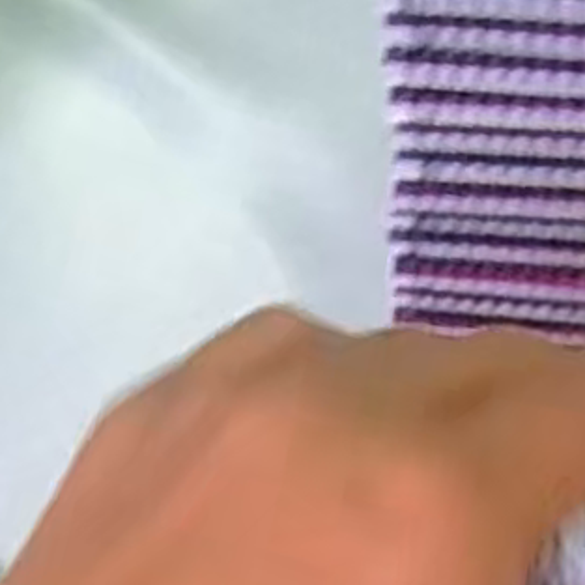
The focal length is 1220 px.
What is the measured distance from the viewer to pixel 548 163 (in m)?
0.344

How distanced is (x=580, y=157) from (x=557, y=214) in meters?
0.023

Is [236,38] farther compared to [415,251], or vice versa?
[236,38]

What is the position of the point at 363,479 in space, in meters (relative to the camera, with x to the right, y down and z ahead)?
(0.009, 0.023, 0.151)

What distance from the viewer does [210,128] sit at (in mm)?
608

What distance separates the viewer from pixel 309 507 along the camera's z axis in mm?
151

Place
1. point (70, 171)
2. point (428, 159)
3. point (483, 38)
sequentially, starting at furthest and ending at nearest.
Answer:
point (70, 171)
point (428, 159)
point (483, 38)

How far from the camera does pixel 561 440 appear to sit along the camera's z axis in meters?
0.158

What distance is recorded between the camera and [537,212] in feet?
1.172

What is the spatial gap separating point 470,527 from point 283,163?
1.502 ft

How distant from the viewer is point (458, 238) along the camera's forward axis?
0.374 m

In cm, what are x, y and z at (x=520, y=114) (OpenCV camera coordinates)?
(6.3, -4.9, 33.2)

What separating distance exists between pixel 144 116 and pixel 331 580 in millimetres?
482

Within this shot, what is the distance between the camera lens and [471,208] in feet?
1.183

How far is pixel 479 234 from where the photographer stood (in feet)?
1.214

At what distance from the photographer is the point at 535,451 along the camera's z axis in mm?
156

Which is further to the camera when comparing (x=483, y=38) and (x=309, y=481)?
(x=483, y=38)

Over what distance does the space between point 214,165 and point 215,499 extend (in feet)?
1.469

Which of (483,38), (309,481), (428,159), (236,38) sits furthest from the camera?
(236,38)

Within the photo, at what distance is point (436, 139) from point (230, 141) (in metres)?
0.274

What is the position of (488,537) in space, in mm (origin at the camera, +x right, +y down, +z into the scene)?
(24, 30, 151)
